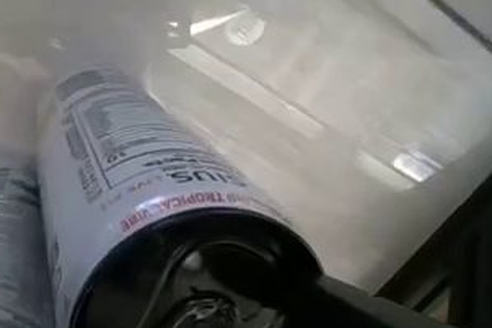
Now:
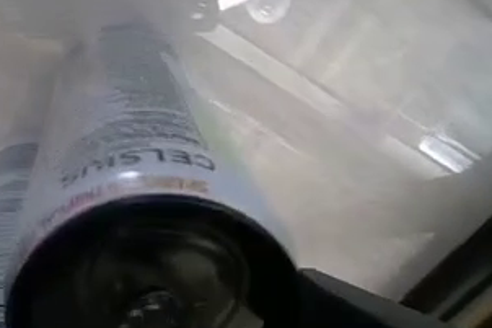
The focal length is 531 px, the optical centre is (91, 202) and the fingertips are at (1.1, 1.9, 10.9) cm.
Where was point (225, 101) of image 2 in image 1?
[203, 121]
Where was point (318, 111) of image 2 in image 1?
[296, 131]
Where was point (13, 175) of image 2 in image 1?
out of view
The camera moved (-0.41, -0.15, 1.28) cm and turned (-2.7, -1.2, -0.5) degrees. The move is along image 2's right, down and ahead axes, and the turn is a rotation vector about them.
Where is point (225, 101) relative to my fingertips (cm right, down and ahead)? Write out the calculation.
Match in image 1: (203, 121)
Lens distortion: small
Corrected for the turn = (203, 121) rotated by (2.7, 1.2, 0.5) degrees = (216, 96)
Shift in x = 216 - 225 = -9 px, too small to triangulate
Depth ~ 24.1 cm
Right of the camera = (x - centre x) * depth / focal length = (225 - 91) * 24.1 / 531 = 6.1 cm
Down from the camera = (y - centre y) * depth / focal length = (101 - 202) * 24.1 / 531 = -4.6 cm
Offset = (right, down, depth) - fingertips = (6.1, -4.6, 24.1) - (1.1, 1.9, 10.9) = (5.0, -6.5, 13.2) cm
If I closed now, would that point be between the fingertips? no
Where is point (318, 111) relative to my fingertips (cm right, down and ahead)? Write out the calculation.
Match in image 1: (296, 131)
Lens distortion: small
Corrected for the turn = (296, 131) rotated by (2.7, 1.2, 0.5) degrees = (311, 107)
Shift in x = 311 - 318 = -7 px, too small to triangulate
Depth ~ 24.3 cm
Right of the camera = (x - centre x) * depth / focal length = (318 - 91) * 24.3 / 531 = 10.4 cm
Down from the camera = (y - centre y) * depth / focal length = (111 - 202) * 24.3 / 531 = -4.2 cm
Offset = (right, down, depth) - fingertips = (10.4, -4.2, 24.3) - (1.1, 1.9, 10.9) = (9.3, -6.1, 13.4) cm
If I closed now, would that point be between the fingertips? no
